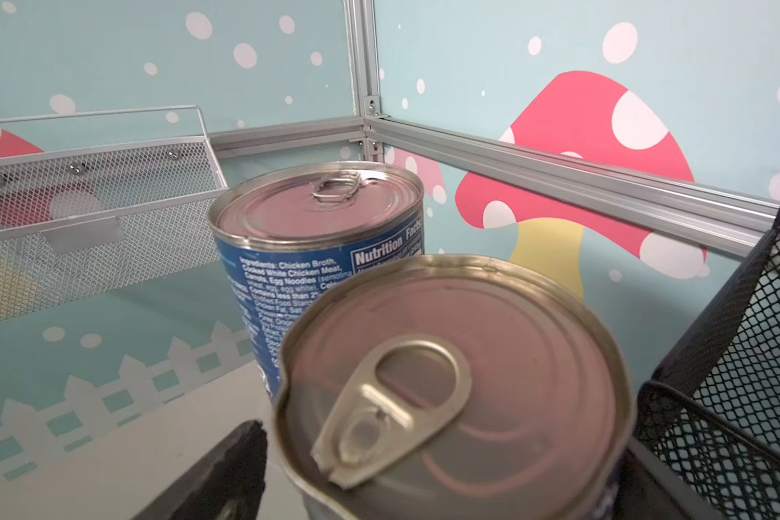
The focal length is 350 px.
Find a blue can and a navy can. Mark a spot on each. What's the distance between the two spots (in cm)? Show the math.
Blue can: pixel (316, 228), depth ≈ 12.0 cm
Navy can: pixel (451, 396), depth ≈ 6.6 cm
Gap in the image plane ≈ 5.3 cm
Depth gap = 12.0 - 6.6 = 5.4 cm
Straight-line distance = √(gap in the image plane² + depth gap²) = √(5.3² + 5.4²) = 7.6 cm
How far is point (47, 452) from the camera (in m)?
0.50
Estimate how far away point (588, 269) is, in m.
0.36
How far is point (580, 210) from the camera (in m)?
0.35
